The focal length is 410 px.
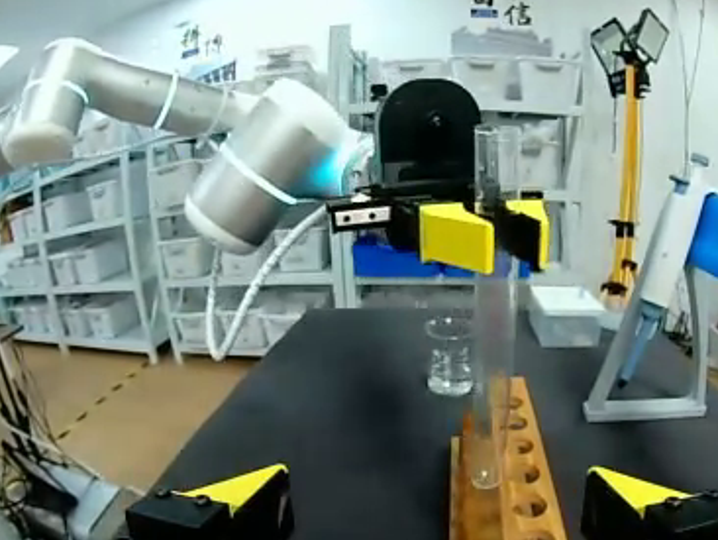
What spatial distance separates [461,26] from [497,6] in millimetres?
257

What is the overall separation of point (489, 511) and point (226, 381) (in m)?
2.112

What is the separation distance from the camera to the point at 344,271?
2.058 metres

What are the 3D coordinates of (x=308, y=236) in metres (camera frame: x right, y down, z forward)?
(-0.258, -0.173, 2.113)

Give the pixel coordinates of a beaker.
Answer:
[452,354]

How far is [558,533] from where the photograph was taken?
171mm

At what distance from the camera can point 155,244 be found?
2.275 meters

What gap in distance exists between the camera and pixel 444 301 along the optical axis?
2.224 m

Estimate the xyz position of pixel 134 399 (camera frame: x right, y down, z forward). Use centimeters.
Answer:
(-132.0, 66.9, 204.1)

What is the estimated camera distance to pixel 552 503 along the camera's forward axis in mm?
193

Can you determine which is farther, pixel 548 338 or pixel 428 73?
pixel 428 73

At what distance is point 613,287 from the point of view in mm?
1623

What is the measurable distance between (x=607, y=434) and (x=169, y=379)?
2.393 metres

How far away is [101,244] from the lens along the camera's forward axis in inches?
103.01

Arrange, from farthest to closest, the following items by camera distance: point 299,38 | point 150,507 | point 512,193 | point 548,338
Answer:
point 299,38, point 548,338, point 512,193, point 150,507

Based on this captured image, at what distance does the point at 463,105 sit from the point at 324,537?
1.109 ft

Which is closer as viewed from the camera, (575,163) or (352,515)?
(352,515)

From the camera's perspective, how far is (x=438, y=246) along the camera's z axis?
0.177 metres
